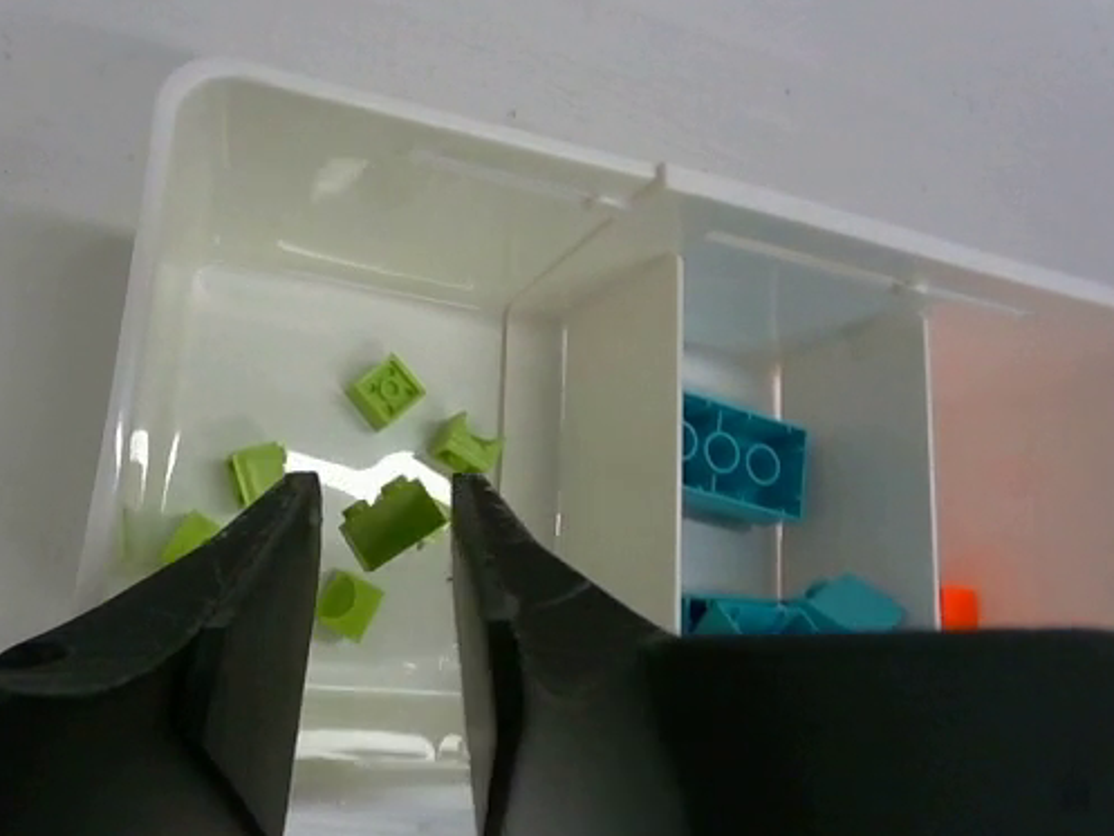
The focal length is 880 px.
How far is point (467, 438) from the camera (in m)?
0.259
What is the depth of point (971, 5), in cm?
40.6
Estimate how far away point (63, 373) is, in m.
0.242
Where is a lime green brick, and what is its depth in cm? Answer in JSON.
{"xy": [193, 523], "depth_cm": 23.1}
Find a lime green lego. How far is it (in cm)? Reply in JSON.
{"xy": [388, 388], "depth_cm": 26.1}
